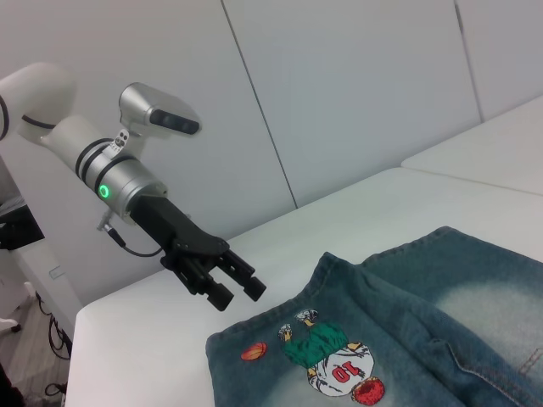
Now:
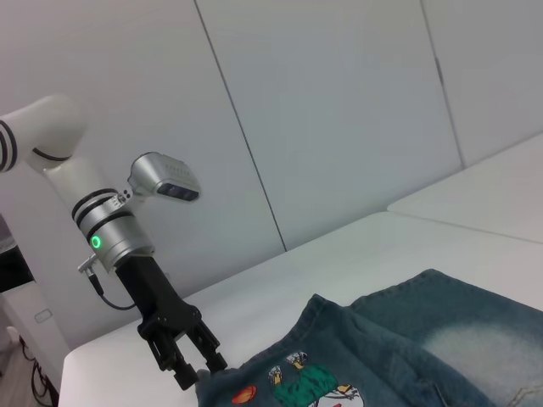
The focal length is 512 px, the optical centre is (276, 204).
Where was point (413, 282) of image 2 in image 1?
[427, 240]
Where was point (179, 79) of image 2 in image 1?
[185, 29]
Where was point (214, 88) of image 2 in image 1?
[221, 39]
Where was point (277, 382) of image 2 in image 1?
[286, 340]
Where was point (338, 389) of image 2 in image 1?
[348, 347]
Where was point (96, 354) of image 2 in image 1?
[108, 309]
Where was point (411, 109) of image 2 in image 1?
[428, 60]
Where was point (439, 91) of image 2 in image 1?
[458, 40]
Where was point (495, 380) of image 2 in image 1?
[511, 339]
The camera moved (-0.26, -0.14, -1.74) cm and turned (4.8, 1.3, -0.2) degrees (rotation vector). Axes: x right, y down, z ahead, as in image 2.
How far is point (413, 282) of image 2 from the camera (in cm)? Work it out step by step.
Match in image 1: (427, 240)
Lens distortion: small
With the camera's turn undone = (427, 240) rotated by (-4.8, -1.3, 0.2) degrees = (416, 284)
Shift in x = 416 - 413 = 3 px, too small to triangulate
Estimated depth ~ 61.5 cm
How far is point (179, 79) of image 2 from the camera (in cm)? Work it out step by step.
Match in image 1: (185, 29)
Lens distortion: small
With the camera's turn undone = (185, 29) rotated by (-4.8, -1.3, 0.2) degrees = (176, 75)
Shift in y = 75 - 79 = -4 px, too small to triangulate
Estimated depth ~ 80.7 cm
